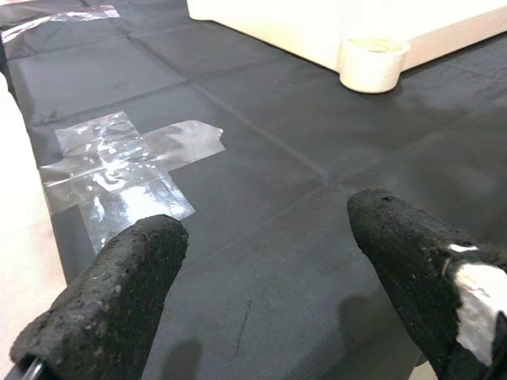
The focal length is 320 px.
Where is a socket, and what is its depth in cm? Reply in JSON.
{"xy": [373, 63], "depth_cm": 28.4}
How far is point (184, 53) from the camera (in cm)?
38.7
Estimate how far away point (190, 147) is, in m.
0.248
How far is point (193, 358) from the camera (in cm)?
13.9
